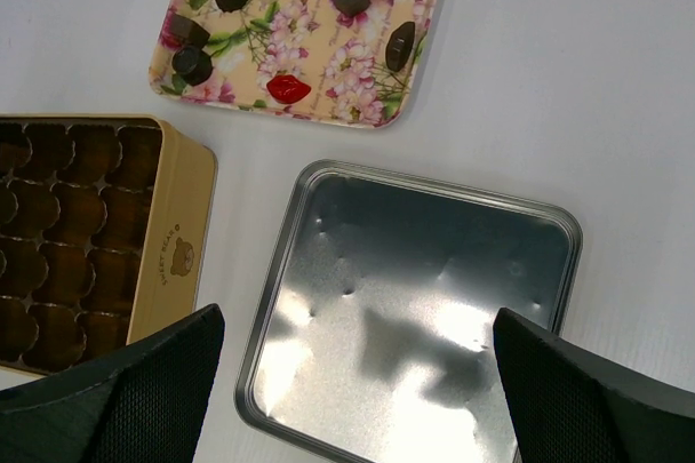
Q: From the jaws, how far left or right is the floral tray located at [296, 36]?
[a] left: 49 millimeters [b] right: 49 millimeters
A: [a]
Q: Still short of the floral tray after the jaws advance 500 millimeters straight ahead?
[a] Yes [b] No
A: [b]
